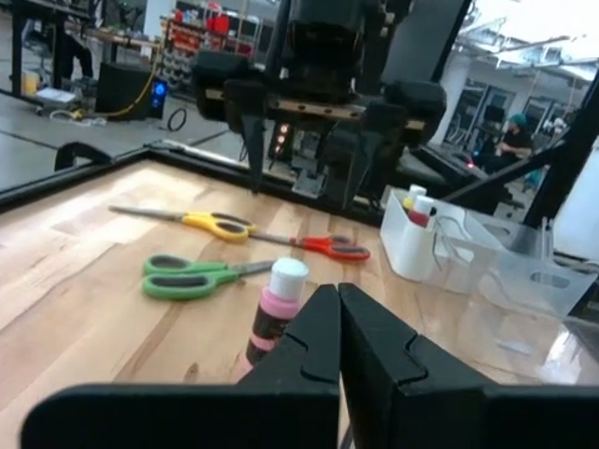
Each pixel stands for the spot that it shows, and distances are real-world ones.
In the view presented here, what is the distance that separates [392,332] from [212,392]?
4.8 cm

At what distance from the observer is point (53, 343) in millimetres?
296

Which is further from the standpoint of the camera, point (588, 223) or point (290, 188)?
point (588, 223)

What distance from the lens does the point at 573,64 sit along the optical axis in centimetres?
363.7

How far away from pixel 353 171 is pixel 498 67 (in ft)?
14.484

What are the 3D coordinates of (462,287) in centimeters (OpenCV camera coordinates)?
(22.4, 8.7, 55.4)

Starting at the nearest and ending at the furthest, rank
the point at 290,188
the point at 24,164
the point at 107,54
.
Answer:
the point at 290,188
the point at 24,164
the point at 107,54

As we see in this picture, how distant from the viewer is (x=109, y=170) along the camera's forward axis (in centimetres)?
63.3

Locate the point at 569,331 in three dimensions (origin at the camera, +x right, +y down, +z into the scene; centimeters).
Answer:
(35.1, 13.9, 51.8)

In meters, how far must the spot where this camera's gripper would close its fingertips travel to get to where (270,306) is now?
0.179

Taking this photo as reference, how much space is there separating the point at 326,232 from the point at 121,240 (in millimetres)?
308

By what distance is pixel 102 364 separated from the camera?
11.46 inches

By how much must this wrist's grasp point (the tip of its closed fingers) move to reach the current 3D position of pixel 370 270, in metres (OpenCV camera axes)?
(0.087, 0.043, 0.451)

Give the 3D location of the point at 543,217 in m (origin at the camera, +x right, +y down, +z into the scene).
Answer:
(0.422, -0.012, 0.693)

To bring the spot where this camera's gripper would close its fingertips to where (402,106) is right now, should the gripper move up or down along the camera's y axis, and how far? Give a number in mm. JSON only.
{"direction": "up", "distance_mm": 101}

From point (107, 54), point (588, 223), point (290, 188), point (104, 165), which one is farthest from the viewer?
point (107, 54)

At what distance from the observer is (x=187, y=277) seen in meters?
0.404

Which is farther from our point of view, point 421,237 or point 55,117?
point 55,117

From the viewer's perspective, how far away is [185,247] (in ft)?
1.581

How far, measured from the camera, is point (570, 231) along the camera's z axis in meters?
3.652

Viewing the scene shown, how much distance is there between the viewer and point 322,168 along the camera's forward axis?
0.746 metres

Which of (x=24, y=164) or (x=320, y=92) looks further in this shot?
(x=24, y=164)

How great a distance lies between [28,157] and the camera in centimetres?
274.3

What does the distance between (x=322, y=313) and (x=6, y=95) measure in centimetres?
459.0

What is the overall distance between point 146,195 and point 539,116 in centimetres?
425.6

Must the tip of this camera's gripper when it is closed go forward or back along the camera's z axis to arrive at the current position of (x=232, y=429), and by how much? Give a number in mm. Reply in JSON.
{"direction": "back", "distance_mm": 73}

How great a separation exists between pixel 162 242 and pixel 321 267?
0.199 m
